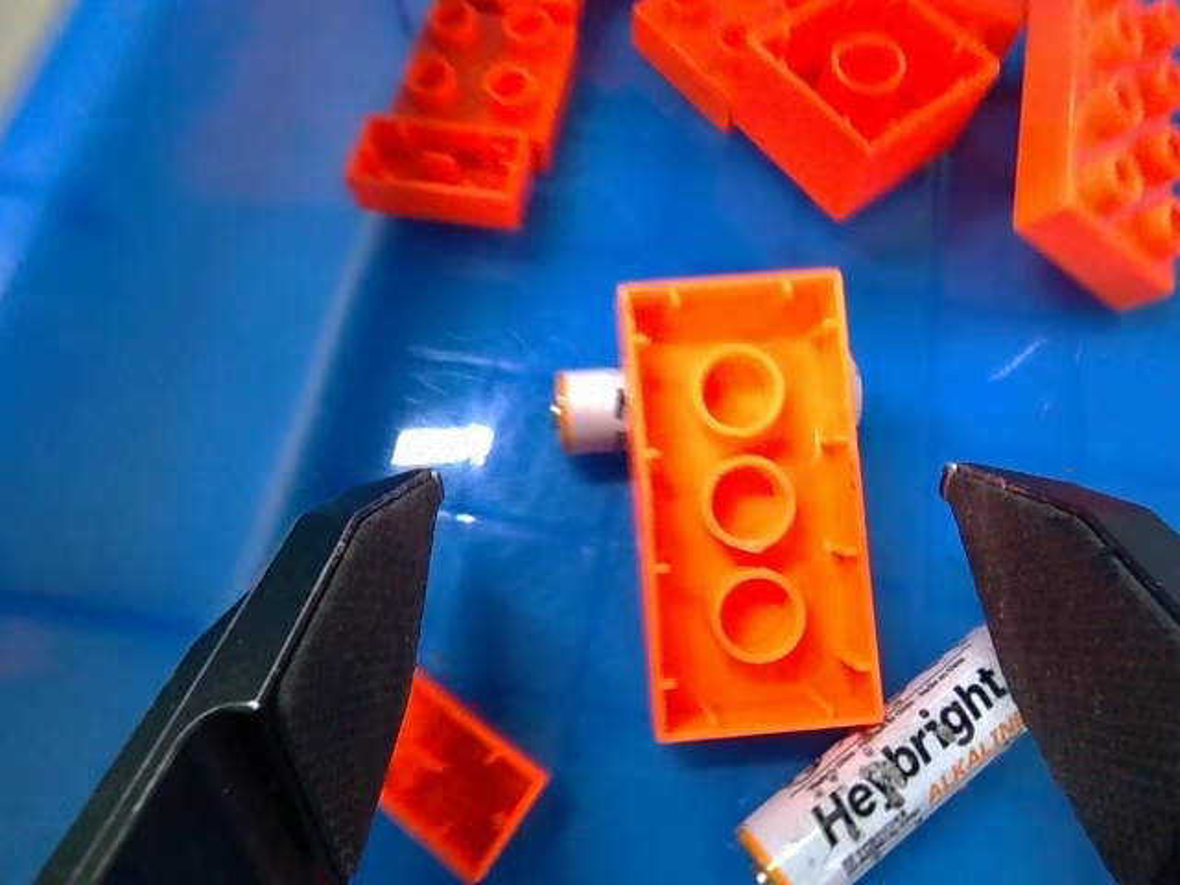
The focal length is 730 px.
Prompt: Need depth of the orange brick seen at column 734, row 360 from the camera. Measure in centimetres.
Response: 11 centimetres

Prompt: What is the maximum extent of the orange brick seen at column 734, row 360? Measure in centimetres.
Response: 6 centimetres

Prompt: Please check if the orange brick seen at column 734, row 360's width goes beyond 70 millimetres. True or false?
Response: False

